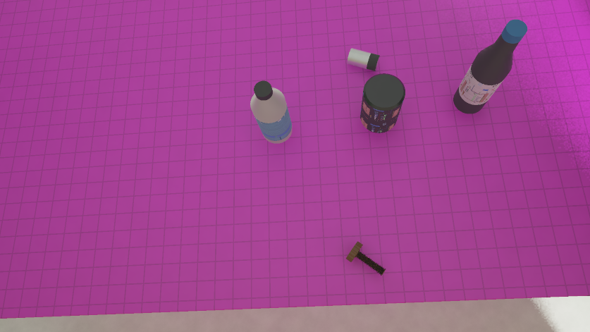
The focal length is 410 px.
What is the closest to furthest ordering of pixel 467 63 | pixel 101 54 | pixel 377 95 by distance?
pixel 377 95
pixel 467 63
pixel 101 54

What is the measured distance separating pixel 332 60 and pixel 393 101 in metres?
0.218

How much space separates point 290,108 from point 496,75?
38.7cm

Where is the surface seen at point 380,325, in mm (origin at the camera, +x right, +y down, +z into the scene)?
(277, 513, 1302)

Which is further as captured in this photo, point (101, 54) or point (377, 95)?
point (101, 54)

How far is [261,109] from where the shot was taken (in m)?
0.701

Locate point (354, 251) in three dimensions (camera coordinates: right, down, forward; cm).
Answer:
(10.5, 15.0, 70.7)

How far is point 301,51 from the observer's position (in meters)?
0.887

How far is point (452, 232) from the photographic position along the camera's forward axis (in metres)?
0.737

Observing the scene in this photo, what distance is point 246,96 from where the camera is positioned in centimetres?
86.6

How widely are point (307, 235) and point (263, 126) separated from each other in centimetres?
21.9

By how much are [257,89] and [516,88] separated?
0.524 m

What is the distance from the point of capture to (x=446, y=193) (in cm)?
76.0

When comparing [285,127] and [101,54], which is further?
[101,54]

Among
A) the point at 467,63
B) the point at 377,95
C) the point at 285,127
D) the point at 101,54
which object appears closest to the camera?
the point at 377,95

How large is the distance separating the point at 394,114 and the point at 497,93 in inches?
9.56

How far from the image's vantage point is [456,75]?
2.731ft

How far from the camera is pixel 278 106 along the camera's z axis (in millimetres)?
706

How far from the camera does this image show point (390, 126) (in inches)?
30.98

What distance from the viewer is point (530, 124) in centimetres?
78.5

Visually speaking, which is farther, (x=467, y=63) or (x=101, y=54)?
(x=101, y=54)

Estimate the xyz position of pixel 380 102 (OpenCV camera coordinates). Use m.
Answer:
(0.149, -0.111, 0.711)

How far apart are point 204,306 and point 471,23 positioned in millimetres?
790
